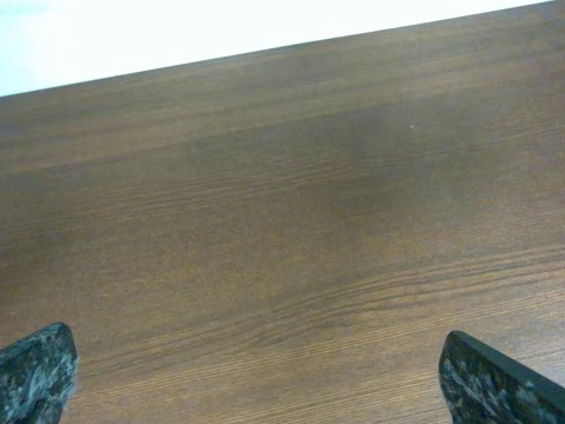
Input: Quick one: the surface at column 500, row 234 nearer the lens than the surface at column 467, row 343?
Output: No
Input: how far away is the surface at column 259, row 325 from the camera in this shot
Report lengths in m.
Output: About 0.389 m
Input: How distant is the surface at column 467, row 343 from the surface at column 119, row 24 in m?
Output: About 0.556 m
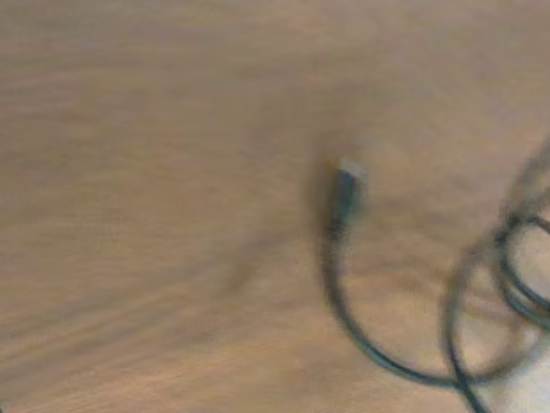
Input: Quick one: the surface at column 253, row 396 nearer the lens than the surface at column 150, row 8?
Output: Yes
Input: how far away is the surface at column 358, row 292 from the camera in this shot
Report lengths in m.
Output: About 0.360 m
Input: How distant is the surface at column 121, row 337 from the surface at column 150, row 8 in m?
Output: About 0.229 m
